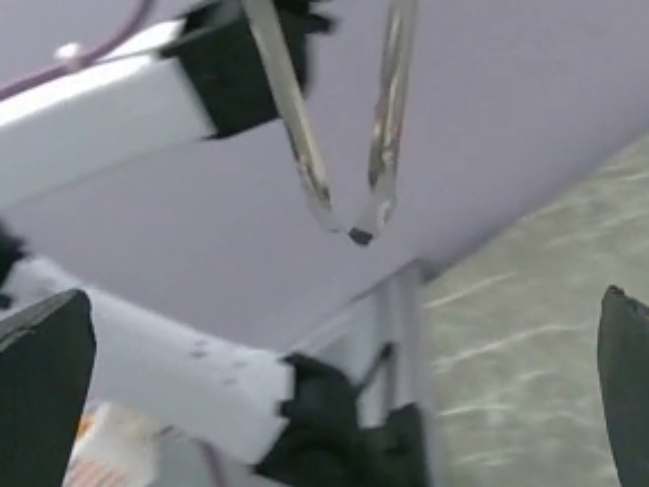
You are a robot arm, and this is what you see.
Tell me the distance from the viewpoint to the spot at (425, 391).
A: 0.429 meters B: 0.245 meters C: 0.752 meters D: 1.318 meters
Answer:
C
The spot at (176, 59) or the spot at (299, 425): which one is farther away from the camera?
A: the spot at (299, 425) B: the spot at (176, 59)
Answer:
A
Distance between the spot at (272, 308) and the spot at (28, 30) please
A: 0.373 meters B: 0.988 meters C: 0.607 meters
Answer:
A
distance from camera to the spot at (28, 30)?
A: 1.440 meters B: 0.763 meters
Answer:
B
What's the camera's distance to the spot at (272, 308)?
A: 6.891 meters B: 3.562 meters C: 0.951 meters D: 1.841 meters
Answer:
C
